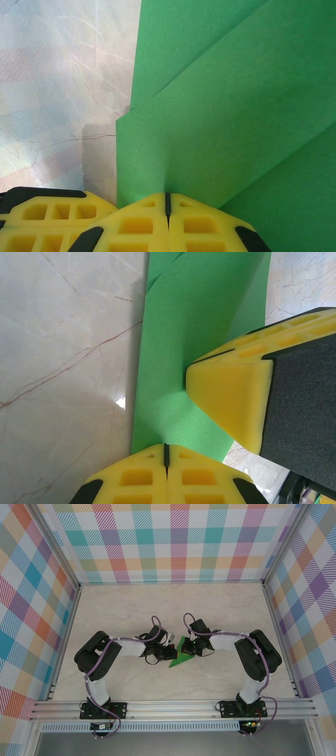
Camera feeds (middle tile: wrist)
**Tell me the gap between the fingertips and the paper seen at (x=183, y=331). Tell me briefly.**
Estimated at 2.2 inches.

